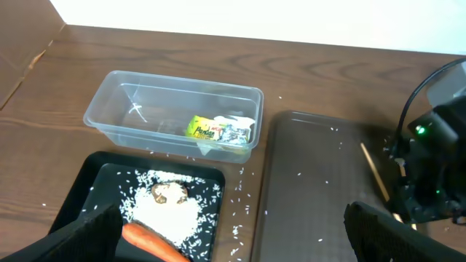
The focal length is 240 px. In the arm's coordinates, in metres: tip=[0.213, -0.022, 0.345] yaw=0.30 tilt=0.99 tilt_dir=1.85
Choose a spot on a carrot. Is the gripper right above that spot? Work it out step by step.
Carrot: pixel (138, 236)
Where the gripper would land: (227, 256)
Gap right in the picture ~ -0.149 m
Gap up in the picture ~ 0.027 m
Picture right, in the arm's axes = (cos(yaw), sin(yaw)) = (cos(0.30), sin(0.30)) = (0.955, 0.296)
Picture up, in the arm's axes = (-sin(yaw), cos(yaw)) = (-0.296, 0.955)
Move = gap right * picture right + gap up * picture up = -0.149 * (0.955, 0.296) + 0.027 * (-0.296, 0.955) = (-0.150, -0.018) m
Goal = tip + move = (0.213, -0.022) + (-0.150, -0.018) = (0.063, -0.040) m
Length of the move = sqrt((-0.150)**2 + (-0.018)**2) = 0.151 m
Lined up (within 0.02 m)? 0.151 >= 0.02, so no
